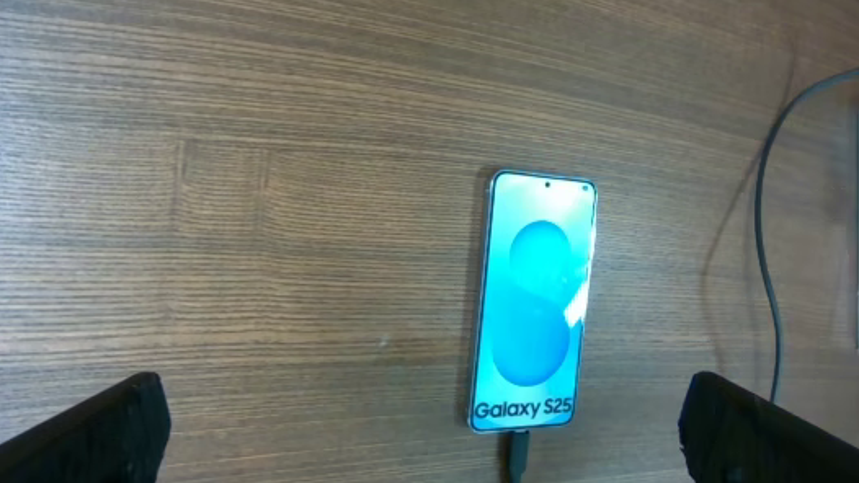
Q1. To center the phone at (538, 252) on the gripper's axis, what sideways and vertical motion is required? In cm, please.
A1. right by 6.2, then down by 8.0

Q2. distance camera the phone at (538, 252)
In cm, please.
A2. 30.1

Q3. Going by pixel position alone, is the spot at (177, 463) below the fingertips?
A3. yes

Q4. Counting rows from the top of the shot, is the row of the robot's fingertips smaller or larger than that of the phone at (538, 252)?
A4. larger

